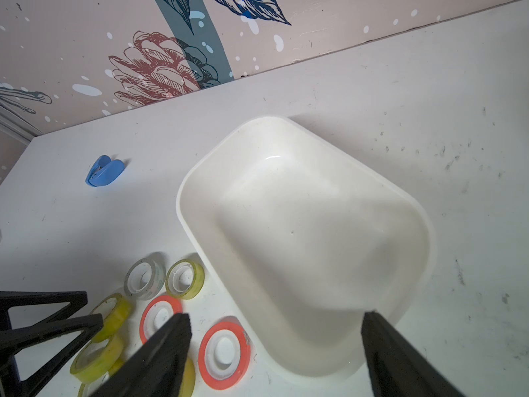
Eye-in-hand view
Q1. Sweeping sideways from the photo's centre, which direction gets you to the edge without ever passing the yellow tape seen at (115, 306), left or right?
A1. right

Q2. Would the yellow tape get closer to the centre if the camera's view shifted left?
A2. yes

